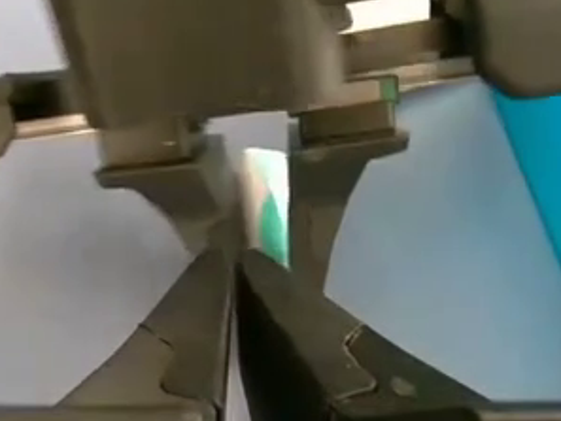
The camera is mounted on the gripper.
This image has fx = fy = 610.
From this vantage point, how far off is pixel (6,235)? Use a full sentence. In this image, the depth of pixel (6,235) is roughly 21.0cm.
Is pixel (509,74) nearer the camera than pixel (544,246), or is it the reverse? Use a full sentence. Out of pixel (509,74) and pixel (544,246), closest to the camera is pixel (509,74).
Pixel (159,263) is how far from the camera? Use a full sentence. The z-distance from the camera to pixel (159,263) is 21.4cm.
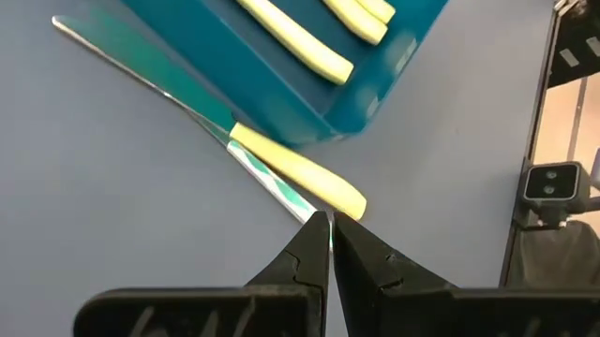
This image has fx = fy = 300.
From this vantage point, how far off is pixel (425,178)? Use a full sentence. In this image, the depth of pixel (425,178) is roughly 26.6cm.
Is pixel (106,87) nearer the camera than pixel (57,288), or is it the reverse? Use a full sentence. Out of pixel (106,87) and pixel (57,288), closest to the camera is pixel (57,288).
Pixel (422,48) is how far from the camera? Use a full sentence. The z-distance from the camera to pixel (422,48) is 28.9cm.
